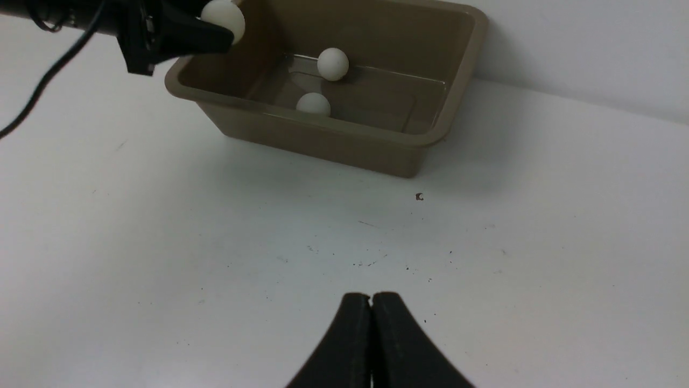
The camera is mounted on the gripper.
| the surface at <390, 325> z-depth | 97 mm |
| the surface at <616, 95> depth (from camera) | 572 mm |
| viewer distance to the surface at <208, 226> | 509 mm |
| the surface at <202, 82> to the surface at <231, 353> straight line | 307 mm |
